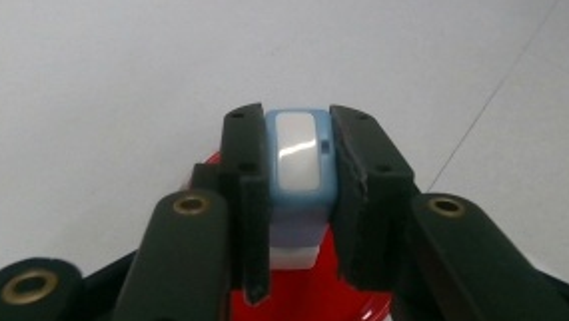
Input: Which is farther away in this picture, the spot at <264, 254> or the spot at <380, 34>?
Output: Depth comparison of the spot at <264, 254> and the spot at <380, 34>: the farther is the spot at <380, 34>.
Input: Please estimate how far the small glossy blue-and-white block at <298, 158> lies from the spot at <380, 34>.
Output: The real-world distance between the small glossy blue-and-white block at <298, 158> and the spot at <380, 34> is approximately 5.0 inches.
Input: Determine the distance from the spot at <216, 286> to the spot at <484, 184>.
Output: Taking depth into account, the spot at <216, 286> and the spot at <484, 184> are 5.6 inches apart.
